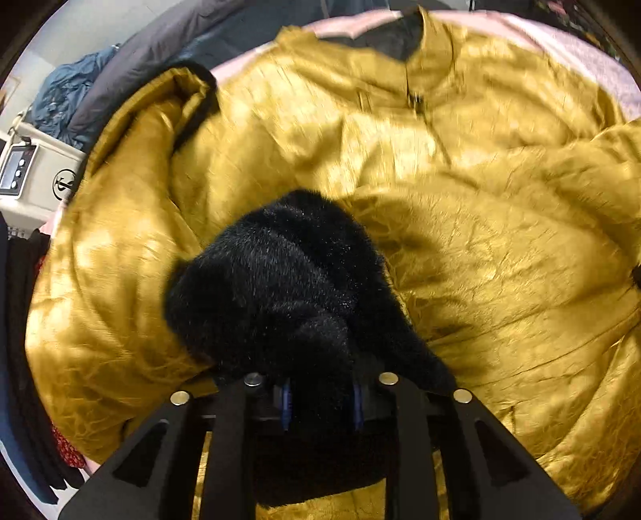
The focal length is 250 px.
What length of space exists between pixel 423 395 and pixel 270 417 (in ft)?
0.164

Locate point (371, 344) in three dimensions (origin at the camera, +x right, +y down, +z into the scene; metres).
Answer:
(0.023, 0.032, 0.102)

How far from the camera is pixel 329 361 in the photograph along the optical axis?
0.273 feet

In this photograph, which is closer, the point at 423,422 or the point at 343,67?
the point at 423,422

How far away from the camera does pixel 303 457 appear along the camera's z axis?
74mm

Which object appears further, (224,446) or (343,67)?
(343,67)

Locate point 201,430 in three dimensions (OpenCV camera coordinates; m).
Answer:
(-0.039, 0.054, 0.062)

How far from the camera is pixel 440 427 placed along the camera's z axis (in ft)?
0.207

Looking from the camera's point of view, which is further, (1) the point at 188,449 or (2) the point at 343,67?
(2) the point at 343,67

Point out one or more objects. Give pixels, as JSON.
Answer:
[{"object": "gold satin jacket", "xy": [461, 248]}]

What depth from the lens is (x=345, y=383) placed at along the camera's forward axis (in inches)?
3.15

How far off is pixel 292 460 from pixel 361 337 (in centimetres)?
6.0

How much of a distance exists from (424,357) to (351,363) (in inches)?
1.66

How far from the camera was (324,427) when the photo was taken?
76mm

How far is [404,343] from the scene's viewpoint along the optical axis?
4.09 inches

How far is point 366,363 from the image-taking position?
0.090 m

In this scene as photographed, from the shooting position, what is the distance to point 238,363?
94mm

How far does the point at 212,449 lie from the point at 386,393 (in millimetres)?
57
